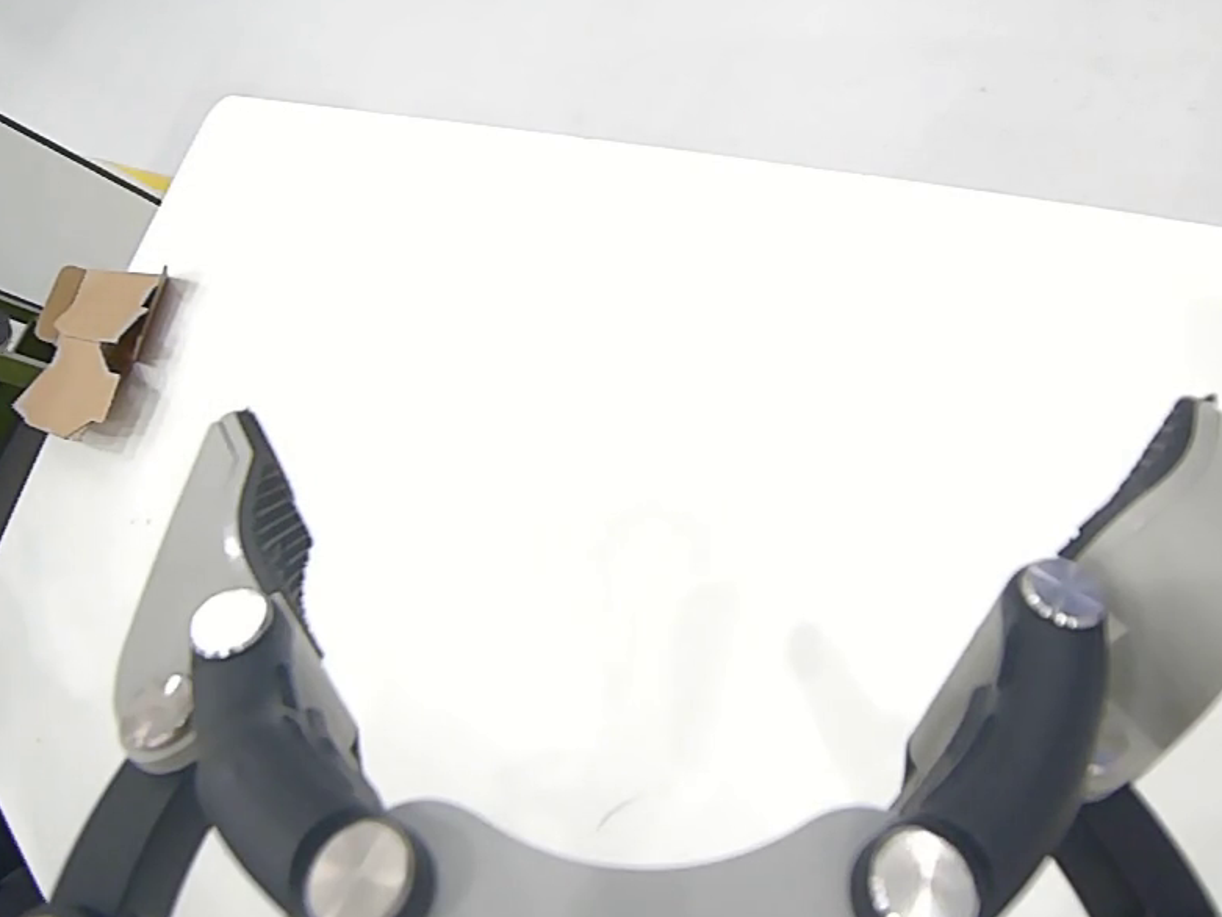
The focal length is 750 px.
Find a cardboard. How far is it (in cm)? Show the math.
Pixel: (94, 315)
Endpoints: (51, 432), (112, 273)
Span in the image = √((112 − 51)² + (432 − 273)²) = 170 px
True span ≈ 14.2 cm
Distance from the camera = focal length × true span ÷ span in the image = 750 × 14.2 ÷ 170 = 62.6 cm
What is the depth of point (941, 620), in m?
0.268
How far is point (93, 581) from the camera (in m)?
0.540
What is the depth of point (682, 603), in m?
0.320
